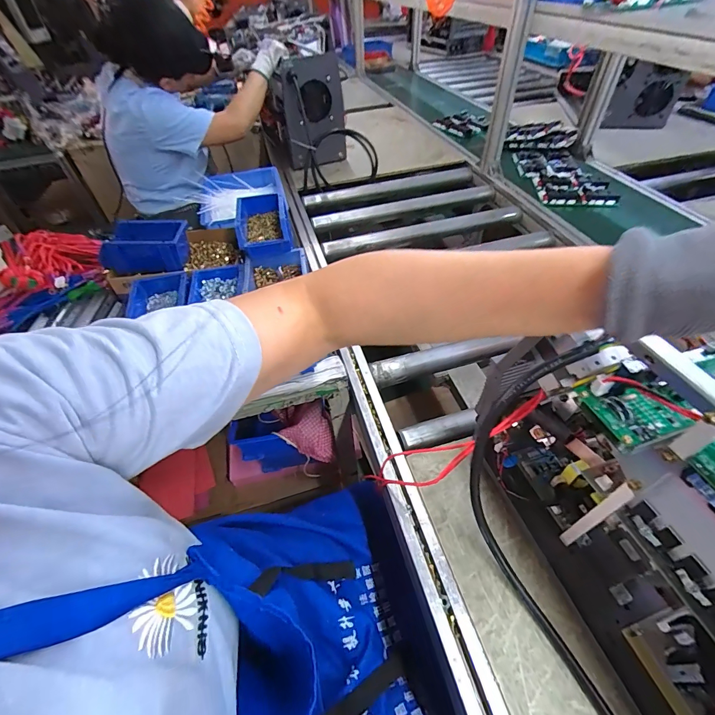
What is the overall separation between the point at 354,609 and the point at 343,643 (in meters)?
0.040

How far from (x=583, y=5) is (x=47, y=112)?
214.4 cm

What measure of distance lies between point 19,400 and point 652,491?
0.451m

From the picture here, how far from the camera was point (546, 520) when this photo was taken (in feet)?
1.524

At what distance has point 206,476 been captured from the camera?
86.3 centimetres

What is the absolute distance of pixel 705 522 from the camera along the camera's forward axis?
0.293m

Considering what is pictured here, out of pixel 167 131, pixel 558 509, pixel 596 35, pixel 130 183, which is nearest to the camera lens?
pixel 558 509

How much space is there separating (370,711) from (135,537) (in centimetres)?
41.9

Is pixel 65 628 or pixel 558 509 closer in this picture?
pixel 65 628

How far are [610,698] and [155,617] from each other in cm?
45.0

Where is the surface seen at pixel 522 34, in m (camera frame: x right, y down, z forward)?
(0.419, -0.820, 0.922)

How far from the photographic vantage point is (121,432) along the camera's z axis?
0.193m

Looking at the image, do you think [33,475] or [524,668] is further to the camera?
[524,668]

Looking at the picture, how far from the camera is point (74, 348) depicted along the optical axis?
0.606 ft

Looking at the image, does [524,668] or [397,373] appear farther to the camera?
[397,373]

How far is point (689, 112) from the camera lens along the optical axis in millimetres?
1335

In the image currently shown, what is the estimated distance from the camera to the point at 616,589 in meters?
0.411

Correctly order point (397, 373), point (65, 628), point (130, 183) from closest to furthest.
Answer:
point (65, 628)
point (397, 373)
point (130, 183)

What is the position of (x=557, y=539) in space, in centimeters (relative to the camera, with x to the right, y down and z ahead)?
(24.9, 22.7, 45.2)

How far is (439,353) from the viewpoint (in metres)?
0.700

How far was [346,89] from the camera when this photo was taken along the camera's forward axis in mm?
2064

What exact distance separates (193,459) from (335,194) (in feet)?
2.905

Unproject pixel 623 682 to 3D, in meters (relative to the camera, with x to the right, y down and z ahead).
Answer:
(0.274, 0.334, 0.373)
